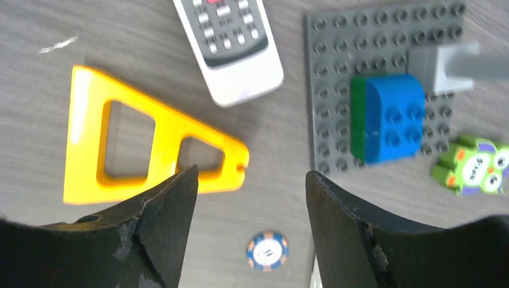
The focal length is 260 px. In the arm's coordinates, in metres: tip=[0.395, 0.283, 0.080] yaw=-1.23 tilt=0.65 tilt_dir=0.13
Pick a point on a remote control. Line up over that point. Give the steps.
Remote control: at (227, 28)
Where the gripper would land: (242, 151)
Gap right in the image: about -0.010 m
Gap up in the image: about 0.085 m
Image right, in the arm's axes = (cos(yaw), sin(yaw)) = (cos(-1.23), sin(-1.23)) = (0.334, -0.942)
Image up, in the arm's axes = (-sin(yaw), cos(yaw)) = (0.942, 0.334)
Move = gap right * image right + gap up * image up = -0.010 * (0.334, -0.942) + 0.085 * (0.942, 0.334) = (0.077, 0.038) m
Goal = tip + move = (0.395, 0.283) + (0.077, 0.038) = (0.472, 0.321) m
Distance to move = sqrt(0.077^2 + 0.038^2) = 0.086 m
Already lined up (within 0.02 m)? 0.086 >= 0.02, so no
